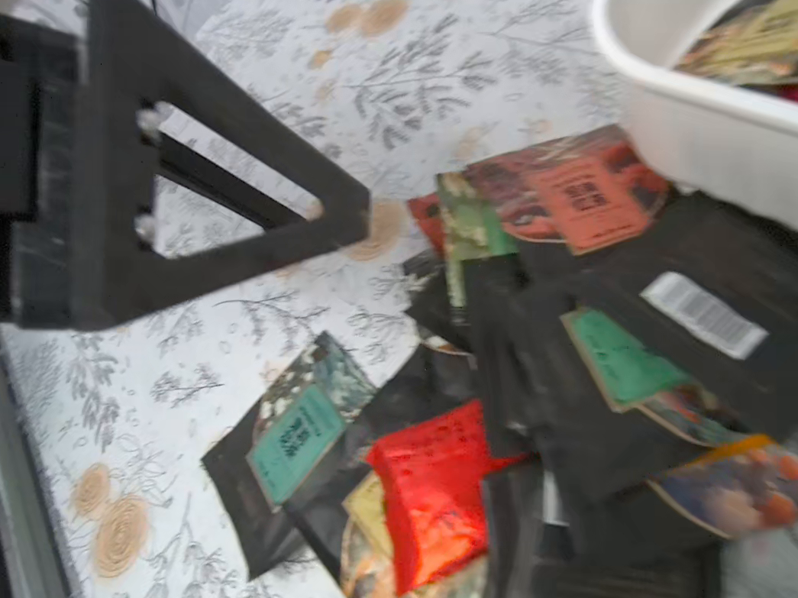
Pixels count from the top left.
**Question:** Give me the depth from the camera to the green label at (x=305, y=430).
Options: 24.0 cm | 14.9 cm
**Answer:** 24.0 cm

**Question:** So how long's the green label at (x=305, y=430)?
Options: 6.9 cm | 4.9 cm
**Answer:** 4.9 cm

